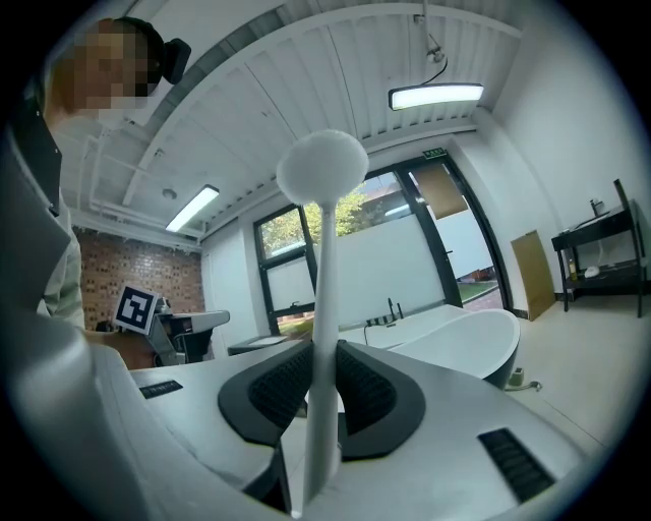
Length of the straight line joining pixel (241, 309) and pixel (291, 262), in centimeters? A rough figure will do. Somewhere around 138 cm.
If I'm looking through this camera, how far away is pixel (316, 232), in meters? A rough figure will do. Its depth is about 2.90 m.
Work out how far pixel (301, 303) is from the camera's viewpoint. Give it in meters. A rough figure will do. It's 2.76 m away.
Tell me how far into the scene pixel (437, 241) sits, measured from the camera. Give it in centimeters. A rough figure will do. 223 cm.
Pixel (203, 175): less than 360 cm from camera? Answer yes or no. yes
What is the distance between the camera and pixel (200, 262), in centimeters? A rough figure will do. That's 346 cm.
